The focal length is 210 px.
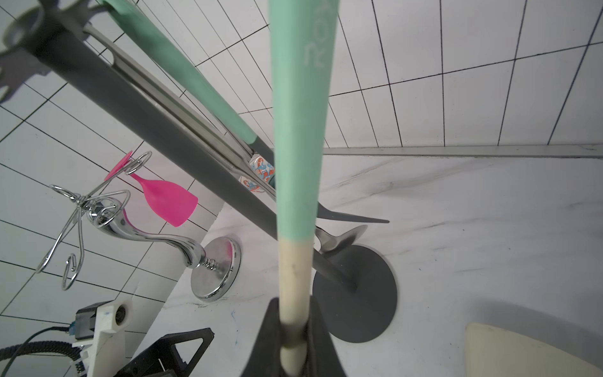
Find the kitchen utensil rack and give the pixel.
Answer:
(144, 125)

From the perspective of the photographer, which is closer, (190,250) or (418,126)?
(418,126)

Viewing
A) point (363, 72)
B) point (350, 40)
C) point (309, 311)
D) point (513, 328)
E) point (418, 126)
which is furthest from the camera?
point (418, 126)

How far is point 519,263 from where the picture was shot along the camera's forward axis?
0.928 feet

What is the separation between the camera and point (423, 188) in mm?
394

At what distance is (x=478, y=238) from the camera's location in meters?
0.318

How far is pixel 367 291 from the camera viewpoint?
0.345 metres

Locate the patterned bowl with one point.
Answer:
(261, 166)

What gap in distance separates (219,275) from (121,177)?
13.04 inches

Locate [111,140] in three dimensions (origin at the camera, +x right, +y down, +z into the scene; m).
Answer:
(-0.454, -0.106, 0.488)

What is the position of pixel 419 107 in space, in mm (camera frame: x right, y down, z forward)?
(210, -136, 391)

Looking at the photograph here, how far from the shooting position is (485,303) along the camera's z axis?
277 millimetres

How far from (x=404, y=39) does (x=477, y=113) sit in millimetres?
167

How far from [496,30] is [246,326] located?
0.573m

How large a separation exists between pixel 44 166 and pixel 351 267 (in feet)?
2.079

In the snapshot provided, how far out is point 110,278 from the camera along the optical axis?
0.517m

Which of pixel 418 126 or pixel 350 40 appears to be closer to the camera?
pixel 350 40

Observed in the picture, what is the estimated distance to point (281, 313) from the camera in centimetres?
7.6

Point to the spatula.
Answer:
(299,128)

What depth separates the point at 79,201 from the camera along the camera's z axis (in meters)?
0.320
